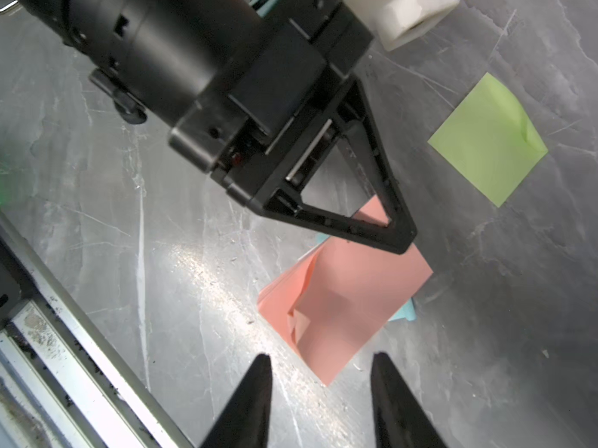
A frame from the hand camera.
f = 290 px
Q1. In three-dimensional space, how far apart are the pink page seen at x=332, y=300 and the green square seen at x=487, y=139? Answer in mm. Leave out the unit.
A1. 185

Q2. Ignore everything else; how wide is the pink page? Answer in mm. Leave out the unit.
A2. 63

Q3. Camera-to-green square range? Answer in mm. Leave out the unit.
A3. 232

